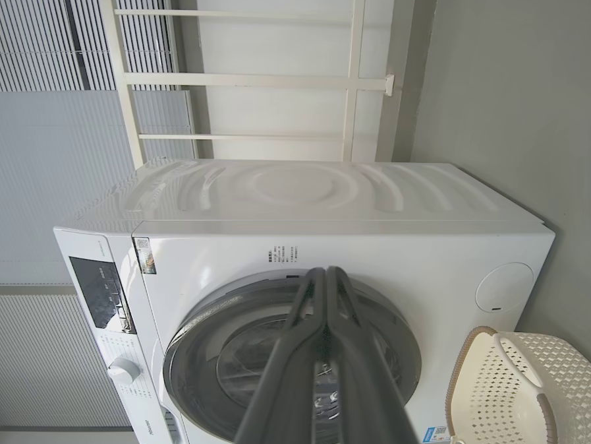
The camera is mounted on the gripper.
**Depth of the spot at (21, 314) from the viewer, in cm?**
I'd say 165.9 centimeters.

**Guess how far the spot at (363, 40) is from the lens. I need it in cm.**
That's 112.3 centimeters.

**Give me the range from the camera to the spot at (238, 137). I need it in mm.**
It's about 1203 millimeters away.

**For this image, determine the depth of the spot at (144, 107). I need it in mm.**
1176 millimeters from the camera.

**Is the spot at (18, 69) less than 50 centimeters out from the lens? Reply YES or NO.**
NO.

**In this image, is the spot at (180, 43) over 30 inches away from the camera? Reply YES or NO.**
YES.

